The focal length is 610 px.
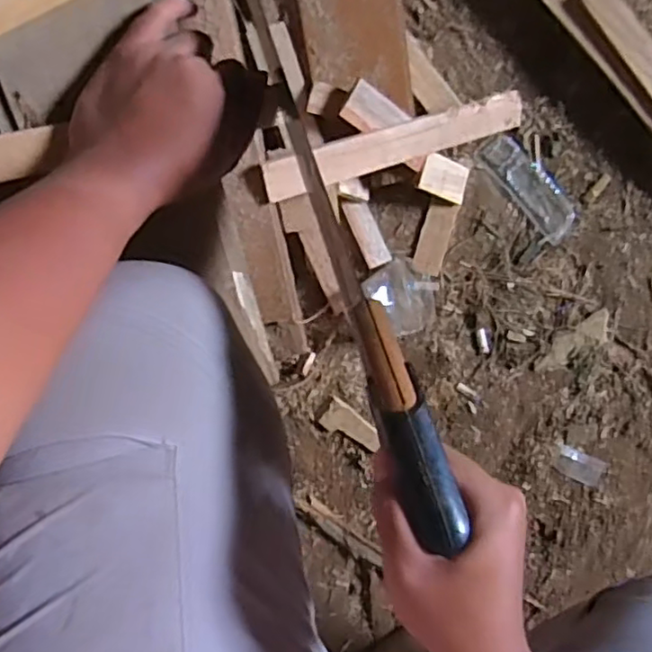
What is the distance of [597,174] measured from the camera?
25.70 inches

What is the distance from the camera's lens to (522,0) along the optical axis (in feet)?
2.089

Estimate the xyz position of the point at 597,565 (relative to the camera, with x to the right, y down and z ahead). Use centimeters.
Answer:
(33.5, 29.5, 69.9)

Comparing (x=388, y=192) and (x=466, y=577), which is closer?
(x=466, y=577)

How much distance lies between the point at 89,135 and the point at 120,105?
2.9 cm

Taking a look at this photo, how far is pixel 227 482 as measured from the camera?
0.374 meters

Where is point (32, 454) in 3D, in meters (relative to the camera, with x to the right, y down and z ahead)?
(-0.156, 0.071, 0.344)

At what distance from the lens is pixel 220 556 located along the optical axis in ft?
1.181

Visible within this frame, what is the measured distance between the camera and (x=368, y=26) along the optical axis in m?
0.574

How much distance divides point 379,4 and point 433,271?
25.2cm

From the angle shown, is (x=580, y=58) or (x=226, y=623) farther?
(x=580, y=58)

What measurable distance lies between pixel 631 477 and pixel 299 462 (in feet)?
1.308

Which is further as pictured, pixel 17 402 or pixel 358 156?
pixel 358 156

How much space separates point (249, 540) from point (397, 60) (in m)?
0.444

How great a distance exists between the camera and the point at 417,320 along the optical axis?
66.1 centimetres

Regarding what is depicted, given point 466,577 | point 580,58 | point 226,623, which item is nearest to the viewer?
point 466,577

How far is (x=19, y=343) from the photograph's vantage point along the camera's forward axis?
0.311m

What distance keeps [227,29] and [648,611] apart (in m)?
0.575

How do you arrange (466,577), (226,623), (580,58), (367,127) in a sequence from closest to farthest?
(466,577)
(226,623)
(367,127)
(580,58)

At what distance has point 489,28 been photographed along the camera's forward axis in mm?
648

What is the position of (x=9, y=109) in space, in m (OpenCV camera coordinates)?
(-0.211, -0.144, 0.457)

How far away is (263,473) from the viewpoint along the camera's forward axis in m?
0.408
